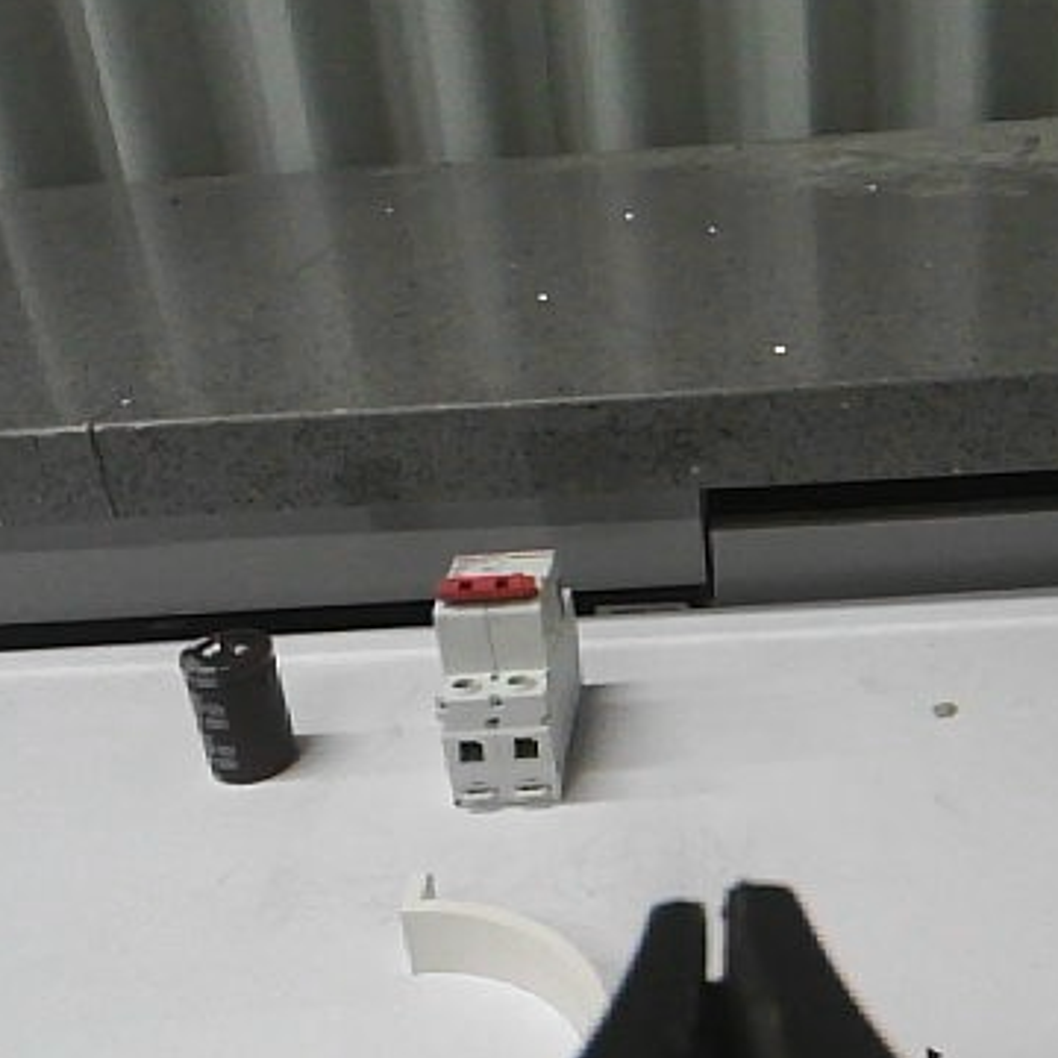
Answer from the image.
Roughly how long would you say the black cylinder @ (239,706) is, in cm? 5.3
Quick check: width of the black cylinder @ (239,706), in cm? 2.9
